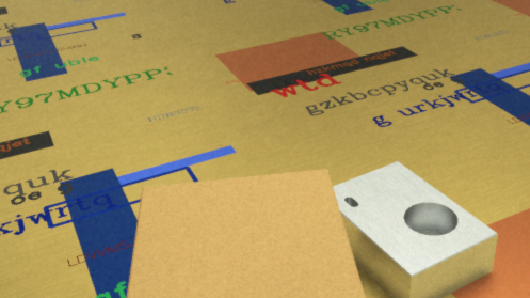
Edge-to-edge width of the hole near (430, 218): 2.6 centimetres
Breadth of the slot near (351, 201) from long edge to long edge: 0.5 centimetres
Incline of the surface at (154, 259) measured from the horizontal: 0 degrees
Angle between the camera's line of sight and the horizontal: 32 degrees
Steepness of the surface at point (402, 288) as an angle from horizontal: 90 degrees
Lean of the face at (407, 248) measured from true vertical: 90 degrees
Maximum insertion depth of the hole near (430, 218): 1.7 centimetres
